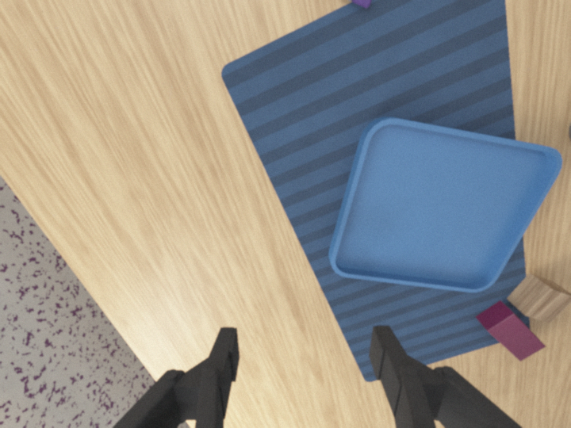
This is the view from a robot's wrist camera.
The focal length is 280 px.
(1) How far is the block at (540, 298) to the spot at (212, 235)? Round it.
Solution: 34 cm.
(2) Looking at this photo, what's the depth of the box at (510, 330)? Round it.
Solution: 31 cm.
(3) So how far away from us is the block at (540, 298) in this picture? Round it.
Solution: 29 cm.
